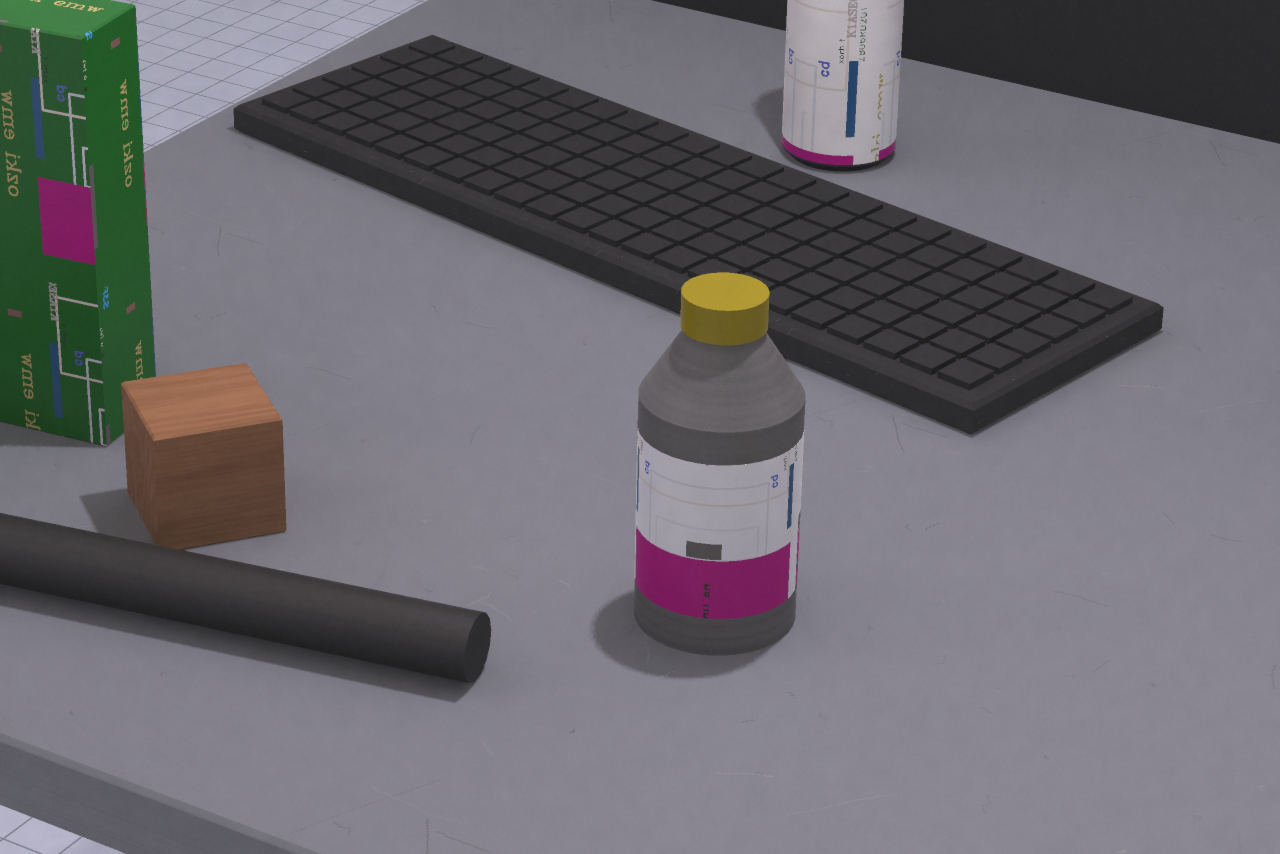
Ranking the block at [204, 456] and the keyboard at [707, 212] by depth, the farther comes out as the keyboard.
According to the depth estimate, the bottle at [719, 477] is 1.15 m from the camera.
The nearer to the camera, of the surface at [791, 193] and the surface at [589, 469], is the surface at [589, 469].
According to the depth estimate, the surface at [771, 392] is 1.15 m from the camera.
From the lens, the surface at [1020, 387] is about 1.34 m away.
